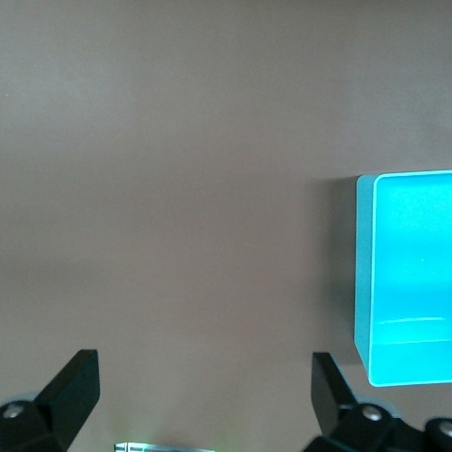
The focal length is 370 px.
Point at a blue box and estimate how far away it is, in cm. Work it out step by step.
Position in the image: (443, 311)
Edge pixels: (443, 170), (443, 381)
Size in the image = 381 - 170 = 211 px
True size ≈ 32.6 cm
Distance = focal length * true size / size in the image = 370 * 32.6 / 211 = 57.2 cm
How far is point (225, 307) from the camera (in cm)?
63.2
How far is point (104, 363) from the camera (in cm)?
65.9
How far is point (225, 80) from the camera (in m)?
0.546
